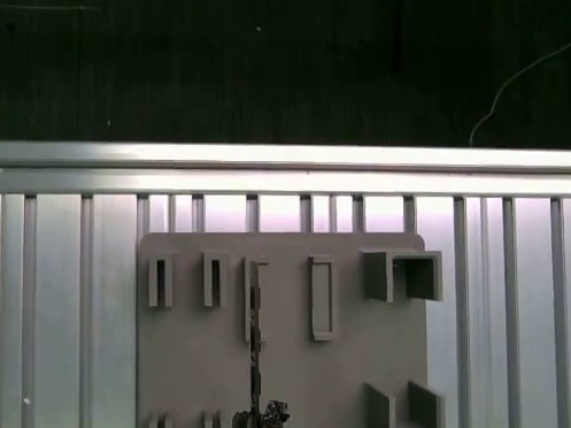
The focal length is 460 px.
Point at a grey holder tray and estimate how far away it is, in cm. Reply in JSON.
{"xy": [341, 314], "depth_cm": 32.8}
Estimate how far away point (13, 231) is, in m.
0.32
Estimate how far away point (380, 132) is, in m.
1.19
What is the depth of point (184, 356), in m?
0.32
